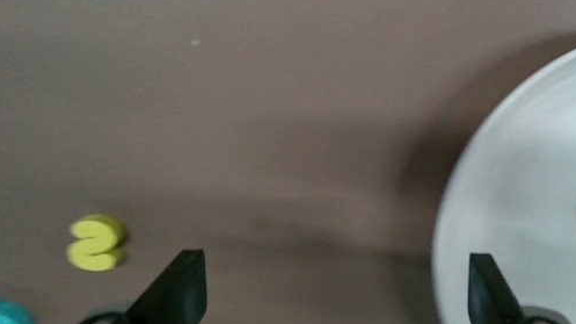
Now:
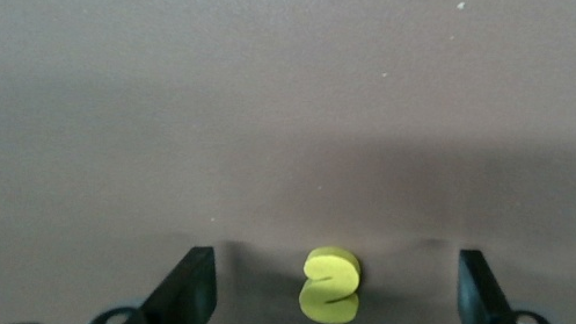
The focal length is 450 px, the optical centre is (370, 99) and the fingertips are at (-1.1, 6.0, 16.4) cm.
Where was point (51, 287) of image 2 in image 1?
out of view
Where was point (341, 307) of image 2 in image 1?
[101, 258]
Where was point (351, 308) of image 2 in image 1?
[110, 259]
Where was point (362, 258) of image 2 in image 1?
[125, 223]
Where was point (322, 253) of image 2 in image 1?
[90, 219]
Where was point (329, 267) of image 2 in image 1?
[93, 229]
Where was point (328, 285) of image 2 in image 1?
[91, 242]
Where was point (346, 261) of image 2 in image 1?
[106, 226]
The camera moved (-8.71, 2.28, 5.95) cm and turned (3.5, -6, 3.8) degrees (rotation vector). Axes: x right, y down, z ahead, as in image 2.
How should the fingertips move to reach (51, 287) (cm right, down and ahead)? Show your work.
Same point in image 1: out of view, so can't triangulate
Depth ≈ 16.5 cm
Right of the camera = (x - centre x) × depth / focal length = (51 - 370) × 16.5 / 450 = -11.7 cm
Down from the camera = (y - centre y) × depth / focal length = (287 - 99) × 16.5 / 450 = 6.9 cm
Offset = (right, down, depth) - fingertips = (-11.7, 6.9, 16.5) - (-1.1, 6.0, 16.4) = (-10.6, 0.9, 0.1) cm
Between the fingers? no
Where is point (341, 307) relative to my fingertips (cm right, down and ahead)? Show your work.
Same point in image 1: (101, 258)
Lens distortion: small
Without the rotation = (101, 258) rotated by (-3.5, 6, -3.8) degrees = (167, 296)
Disparity in x = 167 - 341 = -174 px
Pixels from centre = 167 - 370 = -203 px
Depth = (focal length × move right - pixels from centre × move ahead) / disparity = (450 × (-8.71) - (-203) × 5.95) / (-174) = (-3919.5 - (-1207.85)) / (-174) = -2711.65 / (-174) = 15.6 cm
Right of the camera = (x - centre x) × depth / focal length = (341 - 370) × 15.6 / 450 = -1.0 cm
Down from the camera = (y - centre y) × depth / focal length = (307 - 99) × 15.6 / 450 = 7.2 cm
Offset = (right, down, depth) - fingertips = (-1.0, 7.2, 15.6) - (-1.1, 6.0, 16.4) = (0.1, 1.2, -0.8) cm
Between the fingers? maybe
